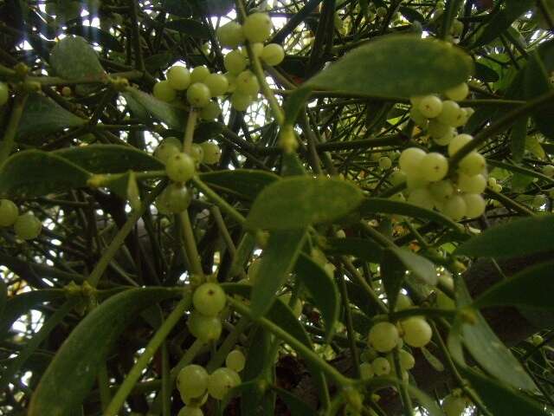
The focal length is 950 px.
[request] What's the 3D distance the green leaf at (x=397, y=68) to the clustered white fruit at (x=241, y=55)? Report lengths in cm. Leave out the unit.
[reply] 9.1
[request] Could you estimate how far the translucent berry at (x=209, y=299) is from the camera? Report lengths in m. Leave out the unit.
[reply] 0.236
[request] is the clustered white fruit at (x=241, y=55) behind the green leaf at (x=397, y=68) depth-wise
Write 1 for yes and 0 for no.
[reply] 1
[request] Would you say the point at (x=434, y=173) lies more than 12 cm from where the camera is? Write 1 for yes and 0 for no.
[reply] 1
